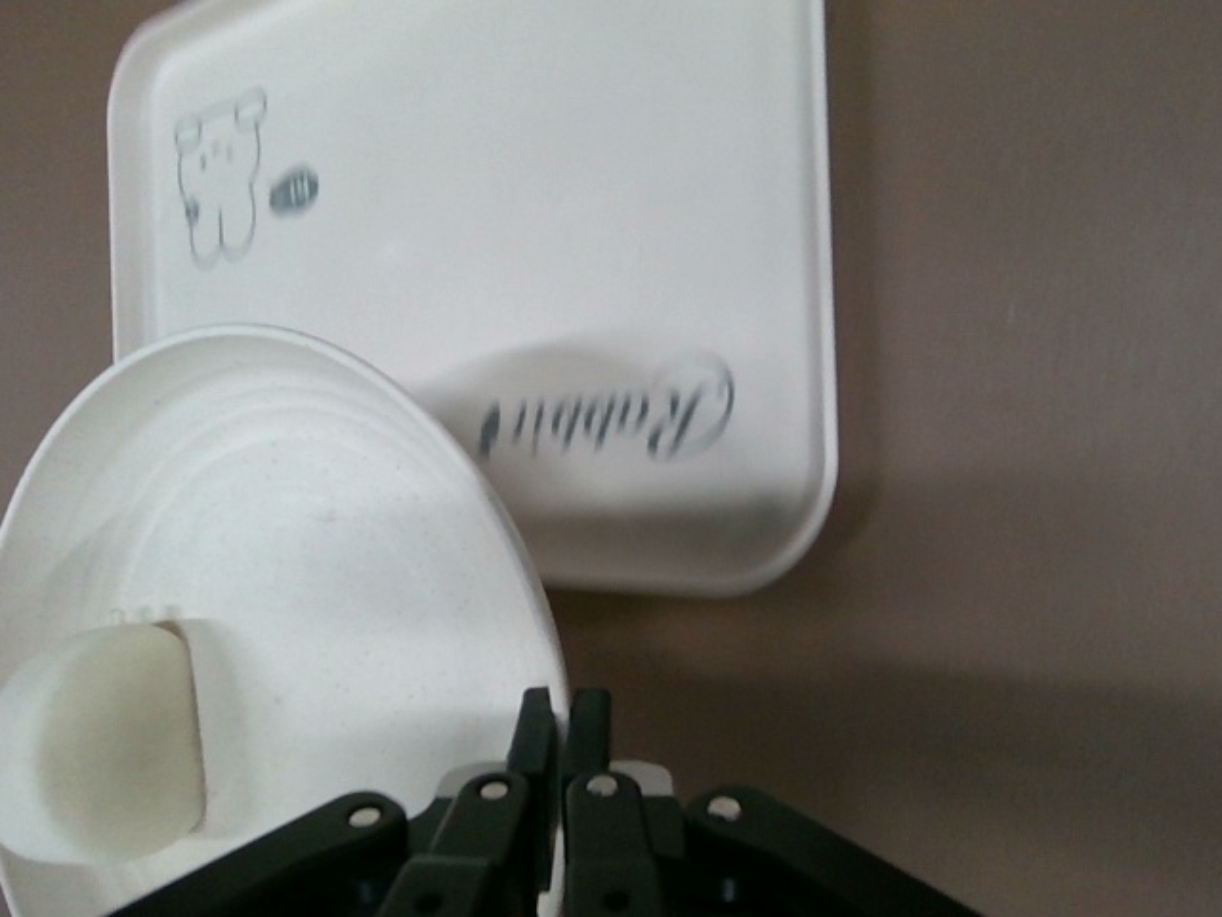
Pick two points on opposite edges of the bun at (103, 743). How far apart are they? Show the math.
Actual span ≈ 5.7 cm
Edge pixels: (103, 627), (103, 864)
Apparent span = 864 - 627 = 237 px
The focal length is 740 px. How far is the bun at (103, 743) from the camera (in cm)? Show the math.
Depth = focal length * actual span / apparent span = 740 * 5.7 / 237 = 17.8 cm
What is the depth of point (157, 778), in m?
0.19
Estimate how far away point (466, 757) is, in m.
0.17
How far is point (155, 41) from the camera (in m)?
0.32
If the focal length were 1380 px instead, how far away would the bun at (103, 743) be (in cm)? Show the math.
Depth = focal length * actual span / apparent span = 1380 * 5.7 / 237 = 33.2 cm
